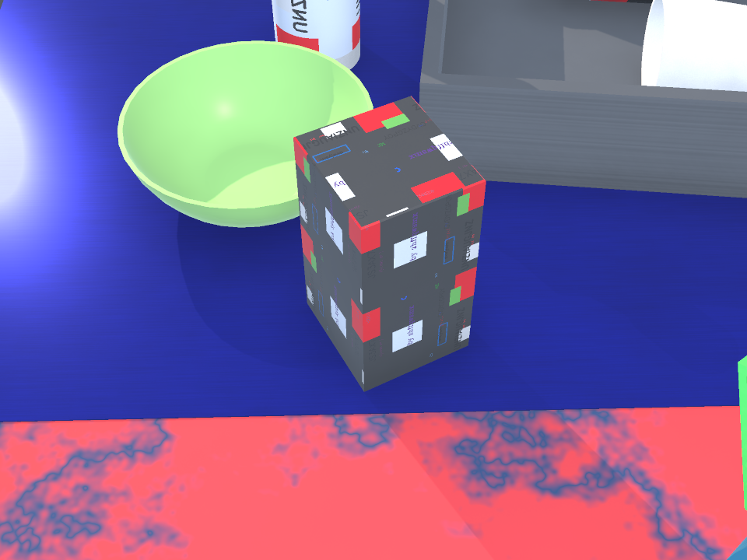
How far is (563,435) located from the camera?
0.531 meters

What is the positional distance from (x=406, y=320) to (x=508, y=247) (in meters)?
0.123

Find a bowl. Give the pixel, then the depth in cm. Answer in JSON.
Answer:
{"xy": [233, 127], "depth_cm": 67.6}

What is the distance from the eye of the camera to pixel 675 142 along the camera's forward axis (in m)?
0.614

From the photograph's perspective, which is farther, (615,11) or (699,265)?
(615,11)

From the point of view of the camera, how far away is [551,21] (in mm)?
760

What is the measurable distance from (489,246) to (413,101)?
13.8 centimetres

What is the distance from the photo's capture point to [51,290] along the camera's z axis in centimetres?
59.5

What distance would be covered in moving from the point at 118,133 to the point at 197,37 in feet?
0.574

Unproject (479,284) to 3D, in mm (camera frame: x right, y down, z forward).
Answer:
(62, 2, 597)

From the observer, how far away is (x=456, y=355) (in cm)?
56.3

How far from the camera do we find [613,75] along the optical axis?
718 millimetres

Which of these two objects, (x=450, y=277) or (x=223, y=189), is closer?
(x=450, y=277)

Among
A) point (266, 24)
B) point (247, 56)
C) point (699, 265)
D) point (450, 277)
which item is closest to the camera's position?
point (450, 277)

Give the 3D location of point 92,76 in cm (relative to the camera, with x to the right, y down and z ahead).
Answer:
(-19.9, -14.4, 72.5)

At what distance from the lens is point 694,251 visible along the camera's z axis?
61.3 cm

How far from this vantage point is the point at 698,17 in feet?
2.115

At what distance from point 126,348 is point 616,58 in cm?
40.3
